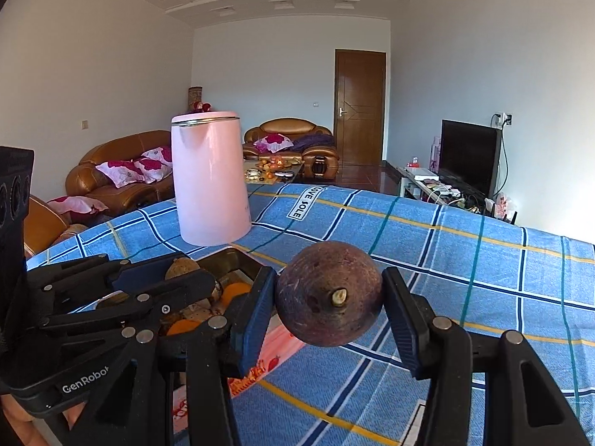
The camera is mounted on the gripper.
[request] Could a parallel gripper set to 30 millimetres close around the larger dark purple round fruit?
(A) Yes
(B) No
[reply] B
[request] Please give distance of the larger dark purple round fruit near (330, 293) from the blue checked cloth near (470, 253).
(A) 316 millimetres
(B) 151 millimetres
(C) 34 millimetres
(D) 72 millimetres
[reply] A
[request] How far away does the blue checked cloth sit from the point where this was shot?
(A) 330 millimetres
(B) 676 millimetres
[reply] A
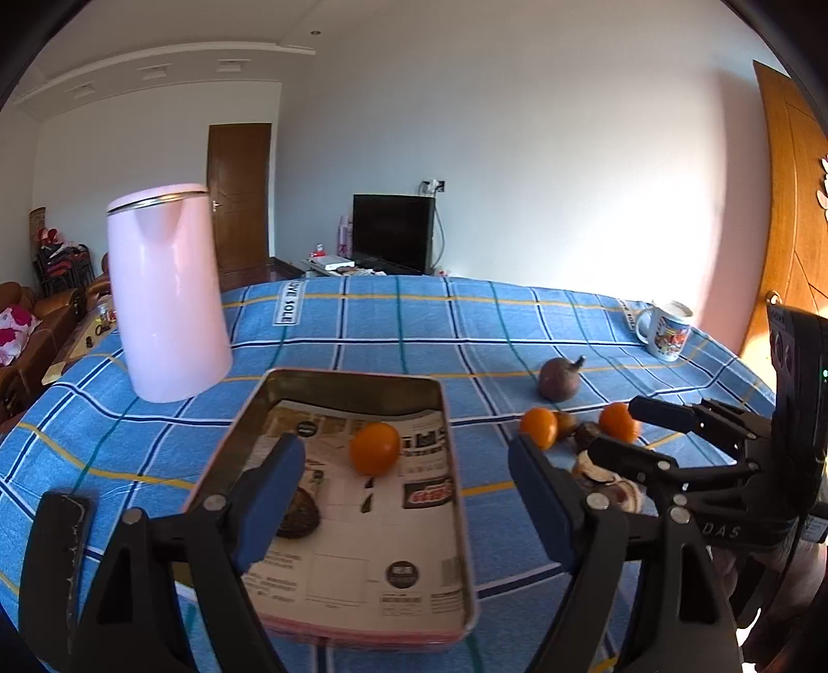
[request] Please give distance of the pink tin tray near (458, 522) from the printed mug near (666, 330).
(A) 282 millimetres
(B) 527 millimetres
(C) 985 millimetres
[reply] B
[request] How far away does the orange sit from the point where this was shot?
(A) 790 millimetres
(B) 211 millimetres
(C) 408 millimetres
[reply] B
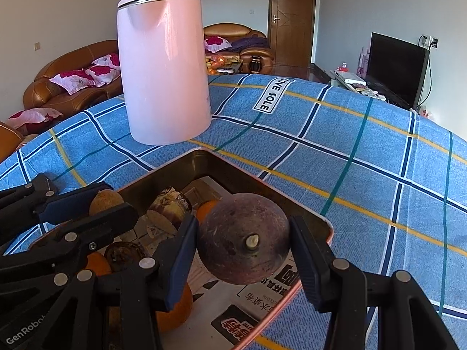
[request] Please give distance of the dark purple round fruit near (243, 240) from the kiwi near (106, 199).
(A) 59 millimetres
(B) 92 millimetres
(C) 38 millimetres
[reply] B
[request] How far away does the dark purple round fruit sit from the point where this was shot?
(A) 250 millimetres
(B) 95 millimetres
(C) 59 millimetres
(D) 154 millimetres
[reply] B
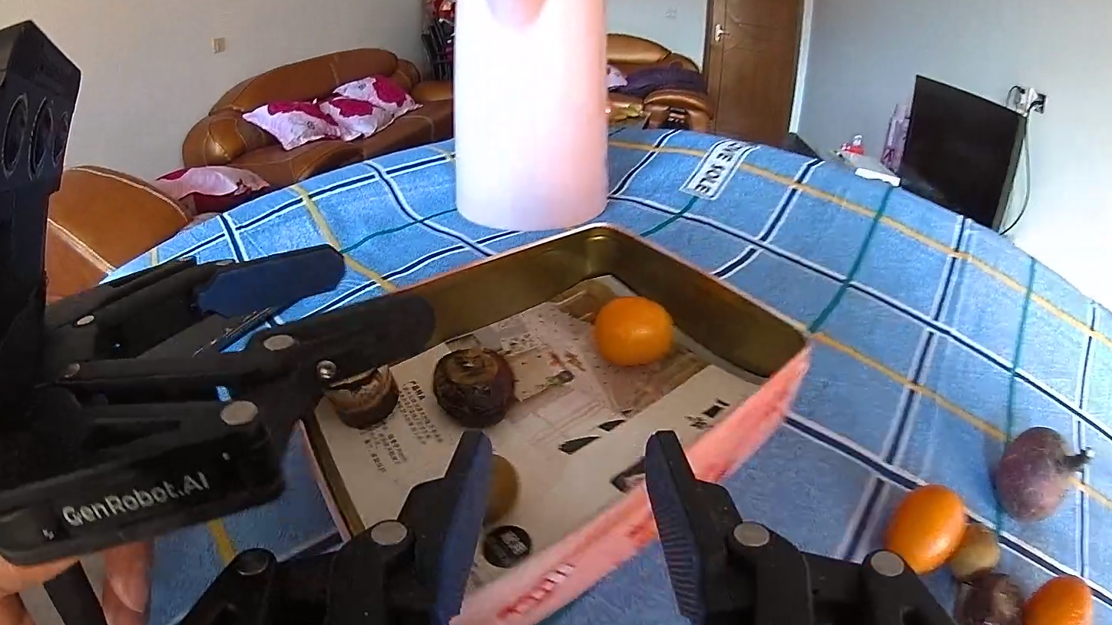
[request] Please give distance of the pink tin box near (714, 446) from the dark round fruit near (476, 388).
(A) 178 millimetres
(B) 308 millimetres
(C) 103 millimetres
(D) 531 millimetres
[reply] C
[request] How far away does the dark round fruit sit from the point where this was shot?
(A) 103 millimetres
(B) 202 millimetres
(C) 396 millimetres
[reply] B
